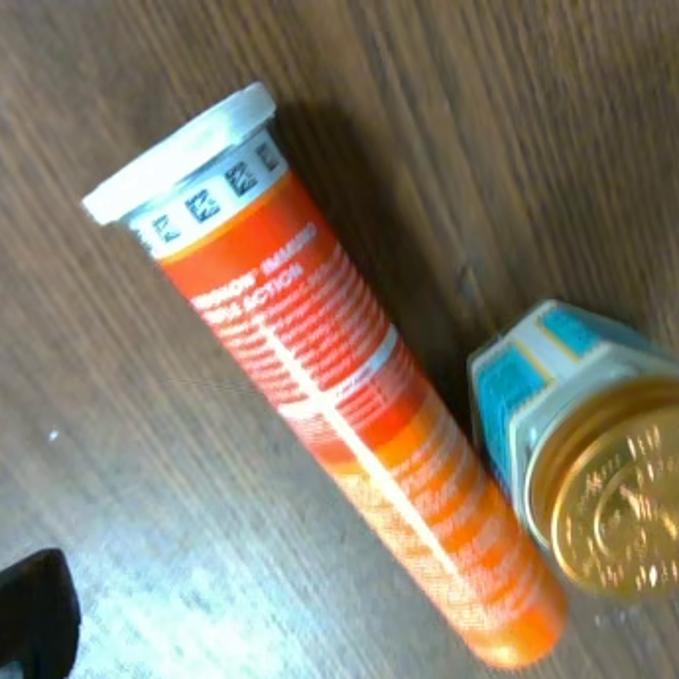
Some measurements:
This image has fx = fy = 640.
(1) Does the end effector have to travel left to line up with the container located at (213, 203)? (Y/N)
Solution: Y
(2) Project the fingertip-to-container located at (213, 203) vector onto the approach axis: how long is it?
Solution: Around 2.7 centimeters to go.
